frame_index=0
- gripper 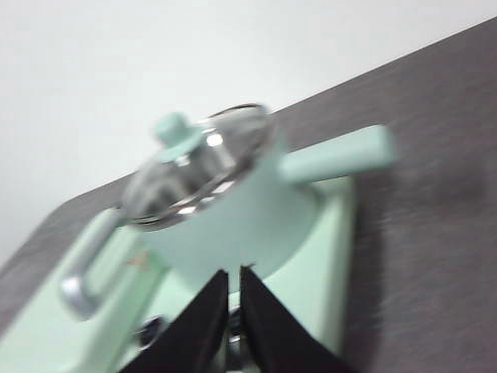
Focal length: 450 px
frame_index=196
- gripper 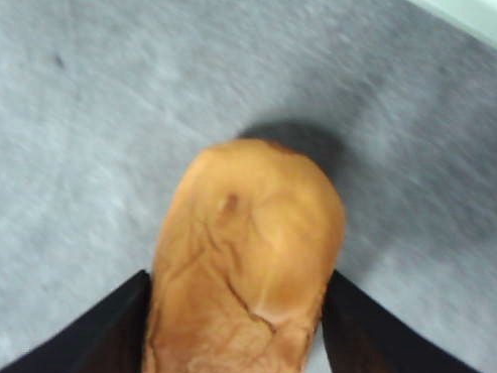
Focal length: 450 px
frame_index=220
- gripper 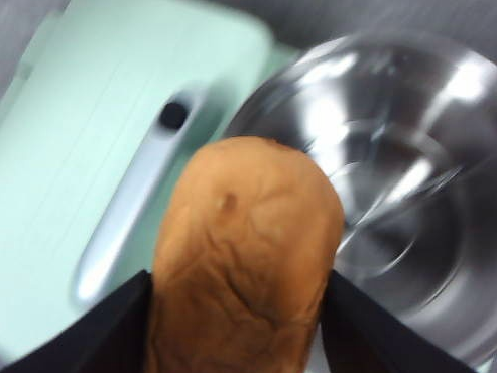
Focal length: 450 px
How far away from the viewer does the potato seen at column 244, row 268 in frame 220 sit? Maybe 102 mm.
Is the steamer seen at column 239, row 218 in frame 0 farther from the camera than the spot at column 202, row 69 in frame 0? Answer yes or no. No.
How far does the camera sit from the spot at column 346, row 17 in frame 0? Estimated at 690 mm.
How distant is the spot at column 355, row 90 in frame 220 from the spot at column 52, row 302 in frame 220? 216 mm
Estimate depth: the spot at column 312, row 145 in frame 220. That's 241 mm.
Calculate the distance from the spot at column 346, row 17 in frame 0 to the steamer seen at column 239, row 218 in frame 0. That's roughly 476 mm.
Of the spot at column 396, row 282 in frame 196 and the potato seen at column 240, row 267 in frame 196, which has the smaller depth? The closer one is the potato seen at column 240, row 267 in frame 196.
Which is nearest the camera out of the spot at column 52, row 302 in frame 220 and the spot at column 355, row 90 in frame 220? The spot at column 355, row 90 in frame 220 is nearer the lens.
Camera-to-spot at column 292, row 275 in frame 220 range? Maybe 102 mm.
